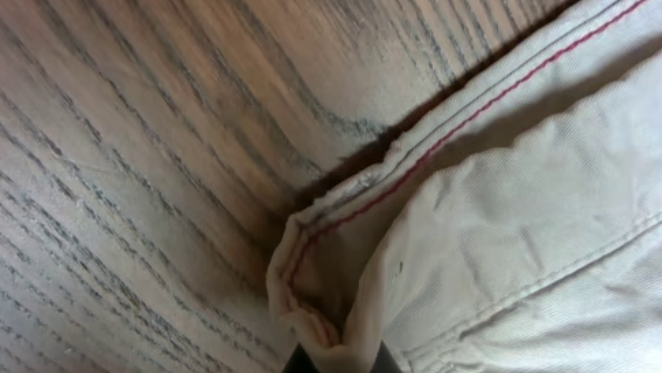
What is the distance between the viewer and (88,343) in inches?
3.99

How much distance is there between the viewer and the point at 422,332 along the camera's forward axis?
0.11 metres

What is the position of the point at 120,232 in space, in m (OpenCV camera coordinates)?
(-0.045, 0.010, 0.096)

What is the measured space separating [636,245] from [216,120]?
0.368ft

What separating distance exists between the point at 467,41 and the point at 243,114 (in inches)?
1.97

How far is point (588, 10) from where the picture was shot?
97mm

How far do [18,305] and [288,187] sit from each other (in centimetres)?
6.4

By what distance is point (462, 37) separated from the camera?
0.10 meters

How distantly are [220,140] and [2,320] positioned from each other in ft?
0.20

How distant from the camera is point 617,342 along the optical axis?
124 mm

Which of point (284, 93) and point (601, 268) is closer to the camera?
point (284, 93)

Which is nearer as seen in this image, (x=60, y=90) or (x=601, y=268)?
(x=60, y=90)

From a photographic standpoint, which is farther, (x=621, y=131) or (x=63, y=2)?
(x=621, y=131)

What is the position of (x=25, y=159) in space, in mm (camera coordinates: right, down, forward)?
(-60, -5, 89)

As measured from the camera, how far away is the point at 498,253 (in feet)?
0.36

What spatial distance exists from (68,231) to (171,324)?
0.03m

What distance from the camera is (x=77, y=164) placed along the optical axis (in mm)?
91

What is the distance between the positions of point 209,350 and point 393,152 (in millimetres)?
64

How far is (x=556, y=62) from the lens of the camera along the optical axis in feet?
0.32

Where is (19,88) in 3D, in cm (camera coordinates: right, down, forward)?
(-5.9, -1.9, 8.6)

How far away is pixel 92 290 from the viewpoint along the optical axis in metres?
0.10
